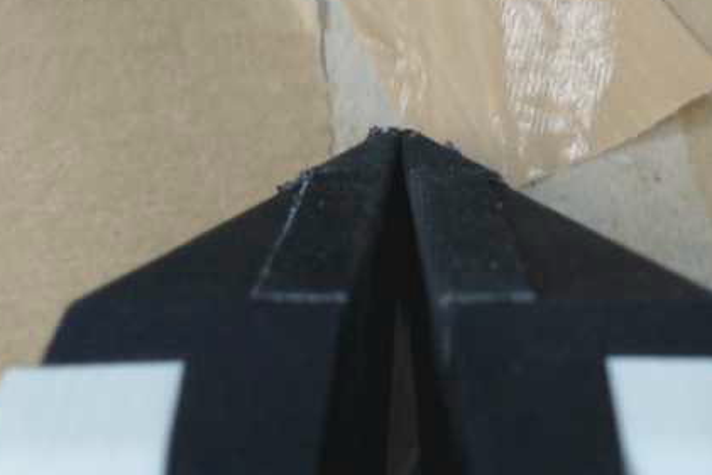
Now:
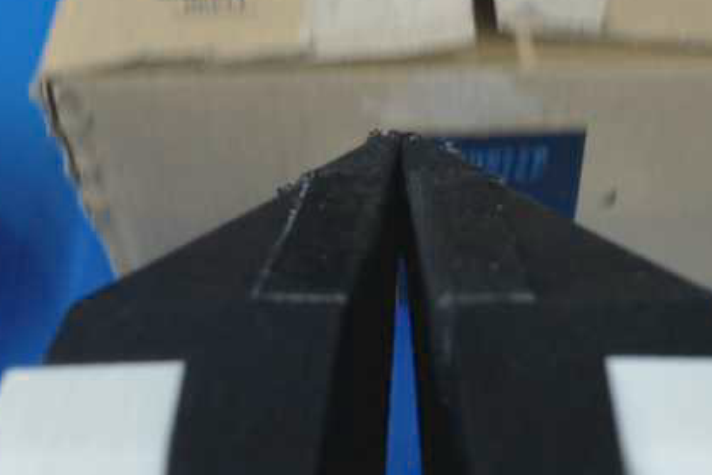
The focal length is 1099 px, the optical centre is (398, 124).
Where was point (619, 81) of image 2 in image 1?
out of view
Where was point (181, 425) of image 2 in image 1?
on the gripper
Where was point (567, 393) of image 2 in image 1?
on the gripper
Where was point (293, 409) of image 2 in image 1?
on the gripper
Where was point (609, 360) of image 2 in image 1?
on the gripper
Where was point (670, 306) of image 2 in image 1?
on the gripper
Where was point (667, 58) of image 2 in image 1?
out of view
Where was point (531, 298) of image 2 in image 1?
on the gripper
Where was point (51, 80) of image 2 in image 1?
out of view
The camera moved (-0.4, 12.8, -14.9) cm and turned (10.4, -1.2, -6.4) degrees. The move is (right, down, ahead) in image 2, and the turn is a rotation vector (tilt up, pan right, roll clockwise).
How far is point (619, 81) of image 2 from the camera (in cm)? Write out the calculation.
Same point in image 1: out of view, so can't triangulate
Depth by eye ≈ 26.0 cm
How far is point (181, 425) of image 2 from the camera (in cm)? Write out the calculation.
Same point in image 1: it moves with the camera, so can't triangulate
Depth by eye ≈ 8.0 cm
